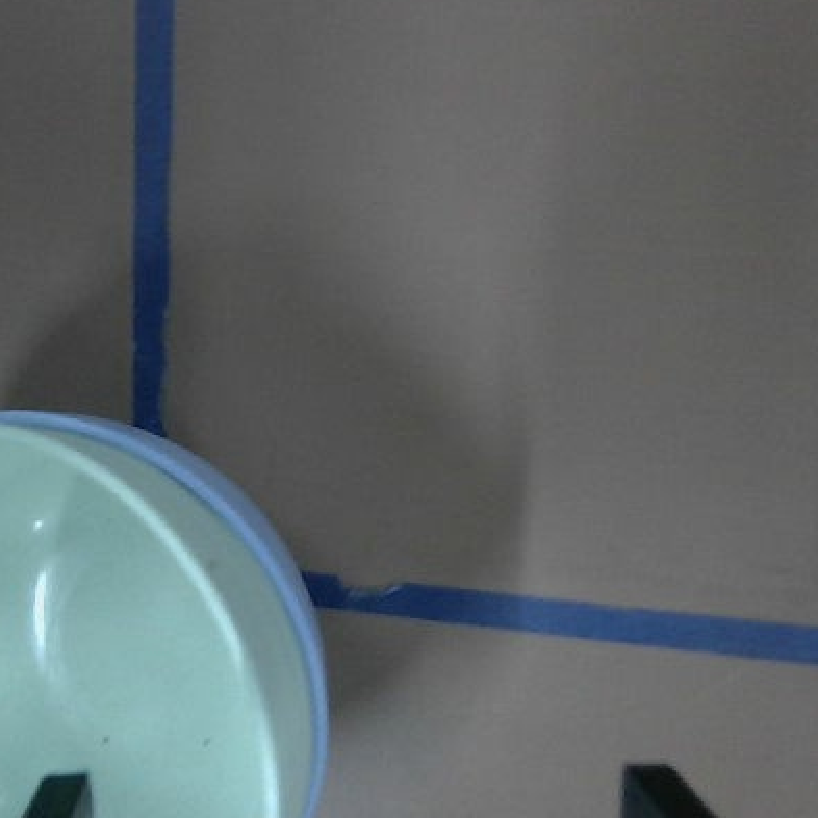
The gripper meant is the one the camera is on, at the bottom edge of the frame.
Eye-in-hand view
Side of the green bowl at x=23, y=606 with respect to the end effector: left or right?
Going by the photo, left.
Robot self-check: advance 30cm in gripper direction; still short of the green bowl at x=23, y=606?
No
